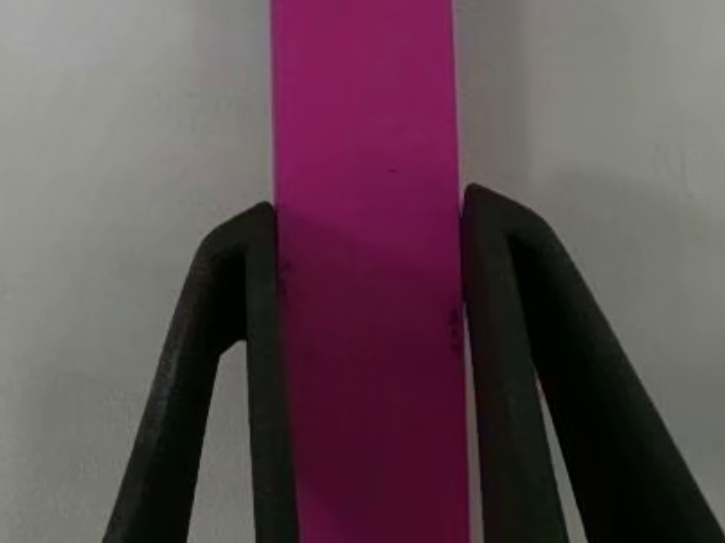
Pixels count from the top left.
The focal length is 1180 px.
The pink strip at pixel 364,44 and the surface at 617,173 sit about 33 millimeters from each other.
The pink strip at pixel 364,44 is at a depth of 125 millimeters.
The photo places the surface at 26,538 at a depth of 130 millimeters.
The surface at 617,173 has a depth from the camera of 135 millimeters.
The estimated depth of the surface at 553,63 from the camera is 136 millimeters.
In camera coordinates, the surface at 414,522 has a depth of 122 millimeters.
